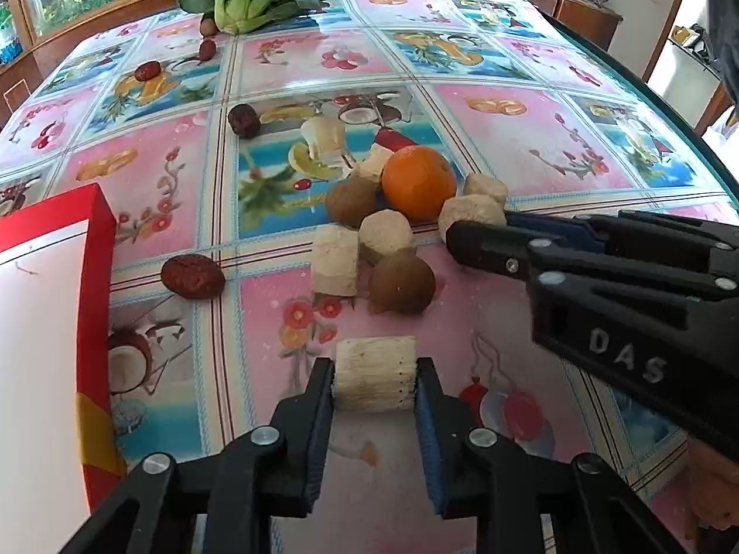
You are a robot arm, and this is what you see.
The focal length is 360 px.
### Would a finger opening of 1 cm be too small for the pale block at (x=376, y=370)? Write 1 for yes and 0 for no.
1

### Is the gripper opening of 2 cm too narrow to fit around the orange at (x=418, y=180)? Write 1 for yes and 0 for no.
1

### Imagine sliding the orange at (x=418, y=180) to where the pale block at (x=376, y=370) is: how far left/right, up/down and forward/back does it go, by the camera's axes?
left by 1.9 cm / down by 7.0 cm / back by 4.6 cm

